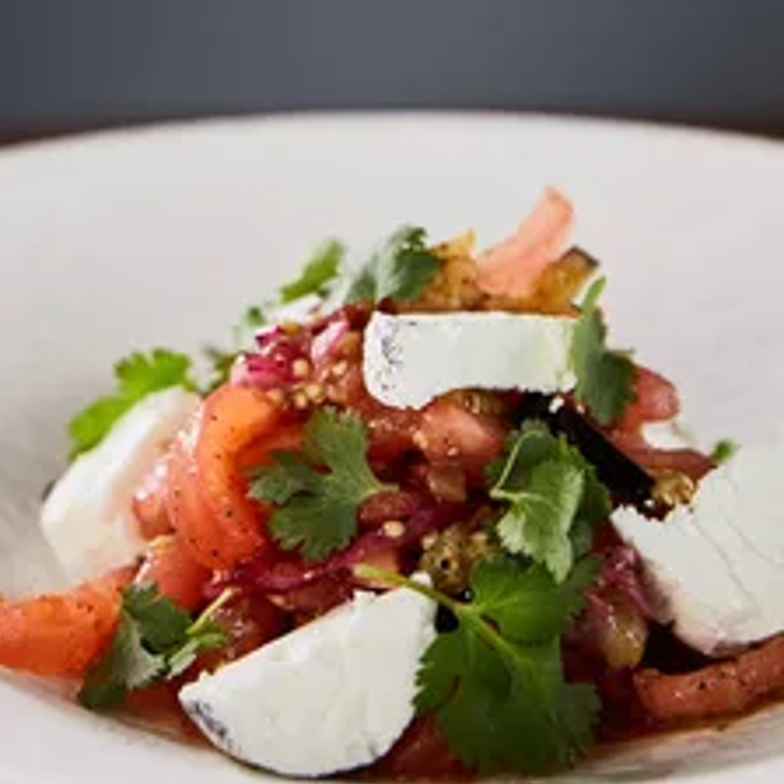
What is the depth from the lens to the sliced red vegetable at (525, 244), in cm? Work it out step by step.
Edges: (571, 203), (482, 292)
True size across the view ≈ 2.4 cm
Size in the image = √((571 − 482)² + (292 − 203)²) = 126 px
Focal length ≈ 4040 px
Depth = focal length × true size ÷ size in the image = 4040 × 2.4 ÷ 126 = 77.0 cm
